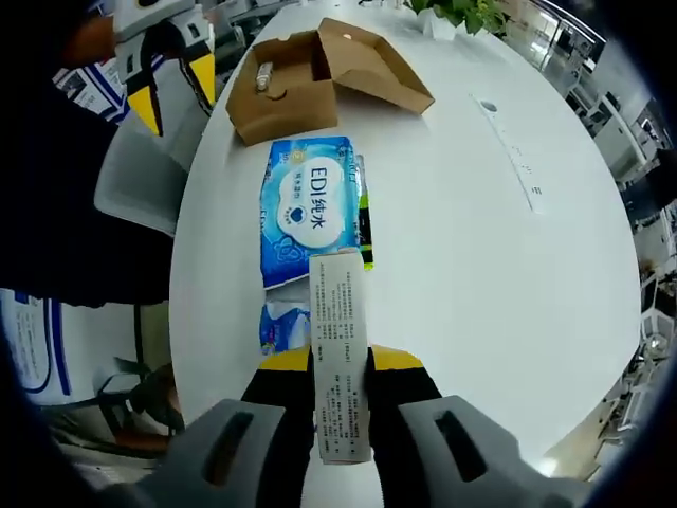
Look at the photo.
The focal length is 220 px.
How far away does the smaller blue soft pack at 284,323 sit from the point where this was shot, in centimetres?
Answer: The smaller blue soft pack at 284,323 sits about 19.0 centimetres away.
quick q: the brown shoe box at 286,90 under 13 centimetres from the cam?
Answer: No
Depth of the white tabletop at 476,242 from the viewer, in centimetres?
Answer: I'd estimate 24.4 centimetres.
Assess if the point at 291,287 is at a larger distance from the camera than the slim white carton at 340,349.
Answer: Yes
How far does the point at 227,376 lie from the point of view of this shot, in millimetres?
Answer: About 222 millimetres from the camera.
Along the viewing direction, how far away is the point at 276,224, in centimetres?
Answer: Maybe 23.8 centimetres.
